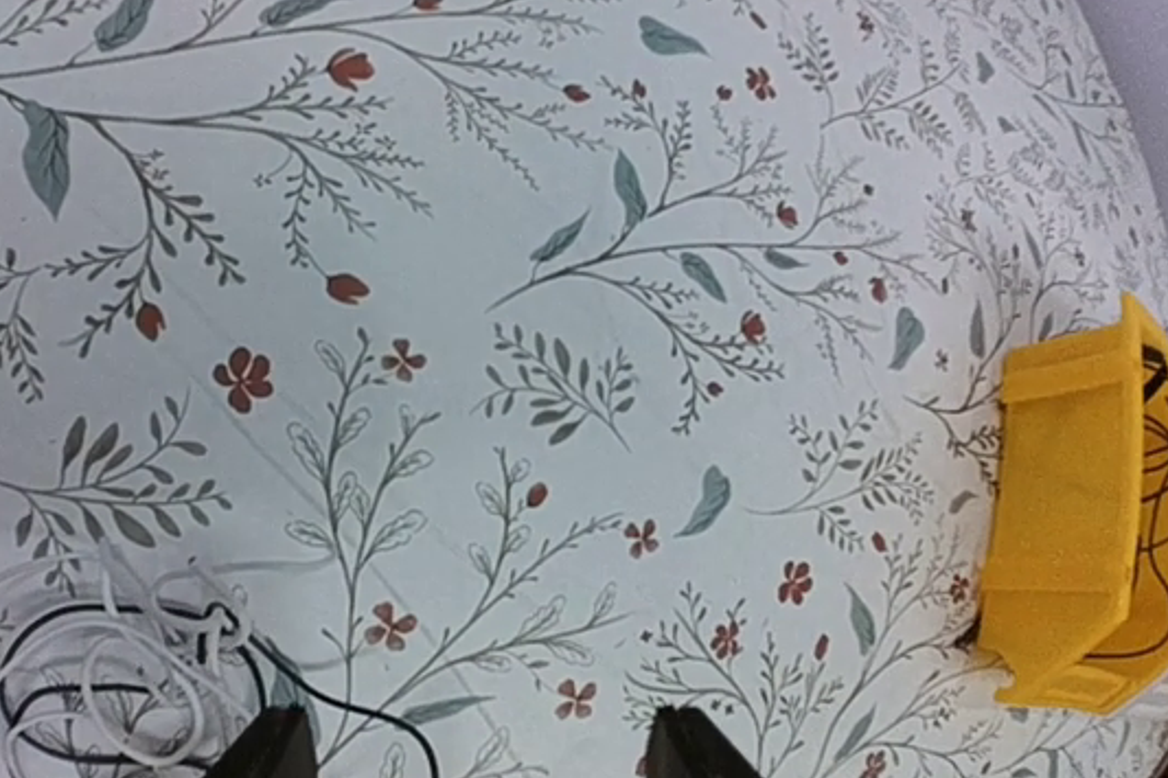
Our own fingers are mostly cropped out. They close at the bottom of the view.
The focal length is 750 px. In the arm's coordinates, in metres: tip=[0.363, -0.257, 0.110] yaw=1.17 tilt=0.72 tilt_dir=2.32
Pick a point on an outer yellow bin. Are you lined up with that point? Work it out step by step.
Outer yellow bin: pixel (1088, 632)
Spot straight below the gripper: (350, 629)
Gap right in the image ≈ 0.263 m
Gap up in the image ≈ -0.029 m
Image right, in the arm's axes = (cos(yaw), sin(yaw)) = (cos(1.17), sin(1.17)) = (0.390, 0.921)
Image up, in the arm's axes = (-sin(yaw), cos(yaw)) = (-0.921, 0.390)
Move = gap right * image right + gap up * image up = 0.263 * (0.390, 0.921) + (-0.029) * (-0.921, 0.390) = (0.129, 0.231) m
Goal = tip + move = (0.363, -0.257) + (0.129, 0.231) = (0.492, -0.026) m
Distance to move = sqrt(0.129^2 + 0.231^2) = 0.265 m
Lined up (within 0.02 m)? 0.265 >= 0.02, so no
